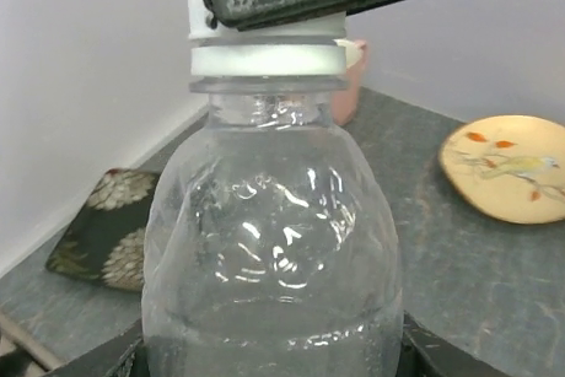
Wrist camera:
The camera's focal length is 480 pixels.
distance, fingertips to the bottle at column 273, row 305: 65 mm
